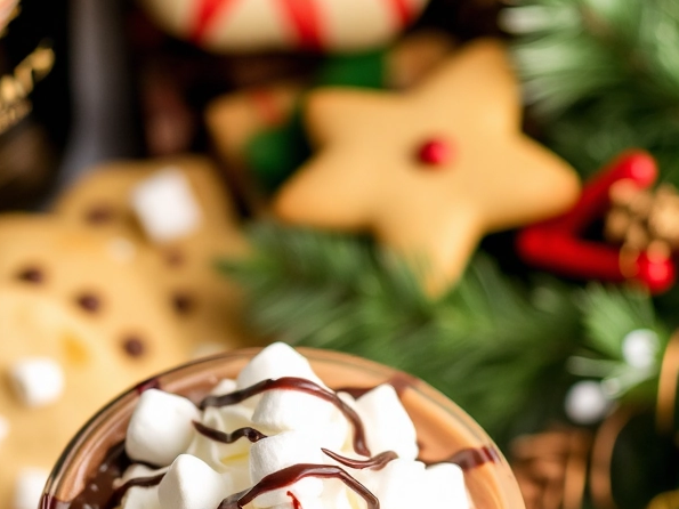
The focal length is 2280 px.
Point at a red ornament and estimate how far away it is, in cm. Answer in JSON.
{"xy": [588, 253], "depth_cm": 51.0}
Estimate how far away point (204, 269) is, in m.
0.54
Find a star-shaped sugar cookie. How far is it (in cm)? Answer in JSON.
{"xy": [427, 163], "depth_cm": 51.9}
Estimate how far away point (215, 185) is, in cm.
55.5
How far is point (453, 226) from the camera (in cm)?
50.6
